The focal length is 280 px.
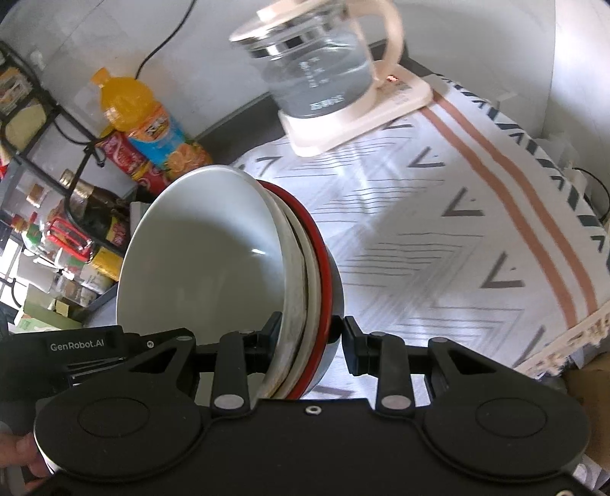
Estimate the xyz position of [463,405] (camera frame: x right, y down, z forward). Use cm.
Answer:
(3.4, 3.5, 5.1)

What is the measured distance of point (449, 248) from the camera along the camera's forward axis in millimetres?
259

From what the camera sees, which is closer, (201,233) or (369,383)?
(201,233)

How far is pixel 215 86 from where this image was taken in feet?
1.392

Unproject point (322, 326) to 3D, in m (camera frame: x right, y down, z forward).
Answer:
(0.004, 0.031, 0.116)

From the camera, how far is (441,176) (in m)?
0.298

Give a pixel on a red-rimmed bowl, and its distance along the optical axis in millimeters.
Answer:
(324, 263), 126 millimeters

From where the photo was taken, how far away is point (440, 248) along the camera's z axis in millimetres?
263

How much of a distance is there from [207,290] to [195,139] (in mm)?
407

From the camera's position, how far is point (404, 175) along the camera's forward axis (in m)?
0.317

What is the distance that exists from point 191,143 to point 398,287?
405mm

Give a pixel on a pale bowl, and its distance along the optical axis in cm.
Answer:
(202, 260), 19.6 cm

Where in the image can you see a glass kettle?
(320,76)

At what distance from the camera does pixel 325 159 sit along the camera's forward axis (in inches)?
14.97

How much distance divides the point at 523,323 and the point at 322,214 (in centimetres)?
25.3

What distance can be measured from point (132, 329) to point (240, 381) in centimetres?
14.8

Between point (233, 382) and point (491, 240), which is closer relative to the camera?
point (233, 382)

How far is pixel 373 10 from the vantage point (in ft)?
0.854

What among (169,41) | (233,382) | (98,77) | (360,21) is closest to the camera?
(233,382)

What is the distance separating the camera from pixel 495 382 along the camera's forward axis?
56mm
